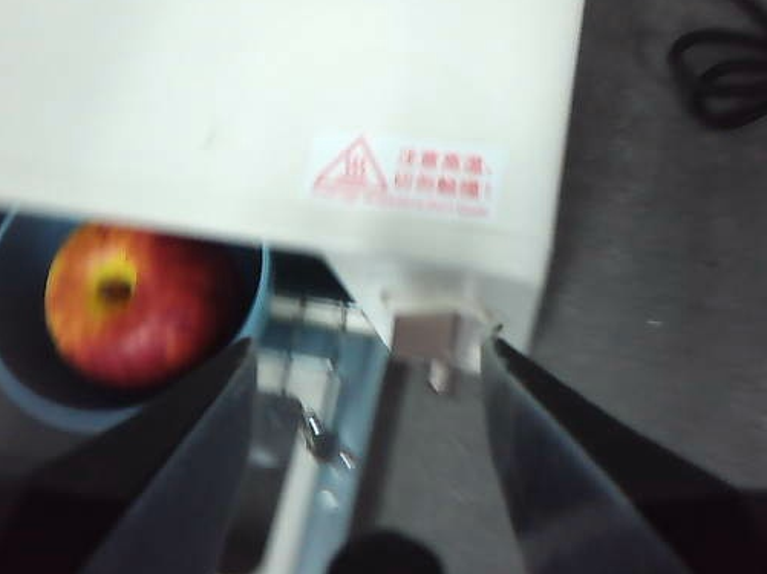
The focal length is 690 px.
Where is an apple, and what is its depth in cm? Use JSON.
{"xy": [137, 300], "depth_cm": 25.7}
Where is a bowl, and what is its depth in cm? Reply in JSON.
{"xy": [26, 377], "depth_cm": 26.0}
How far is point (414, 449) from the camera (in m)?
0.359
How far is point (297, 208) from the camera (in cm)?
18.7
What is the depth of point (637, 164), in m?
0.394
